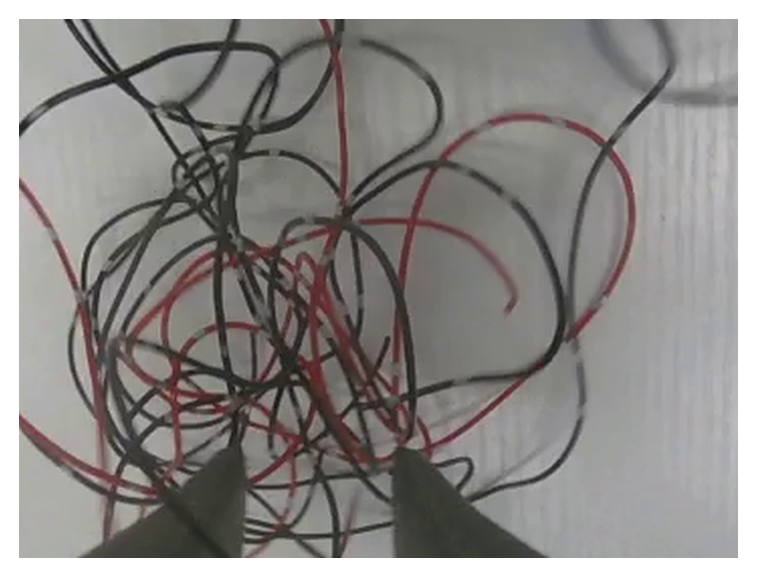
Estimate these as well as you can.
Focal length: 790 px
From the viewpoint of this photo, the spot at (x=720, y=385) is 193 millimetres away.
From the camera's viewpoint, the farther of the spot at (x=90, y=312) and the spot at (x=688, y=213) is the spot at (x=90, y=312).
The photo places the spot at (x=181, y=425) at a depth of 216 millimetres.
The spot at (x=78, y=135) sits 211 millimetres from the camera.
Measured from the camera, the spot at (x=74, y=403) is 227 millimetres away.
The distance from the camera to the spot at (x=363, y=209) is 200 millimetres.
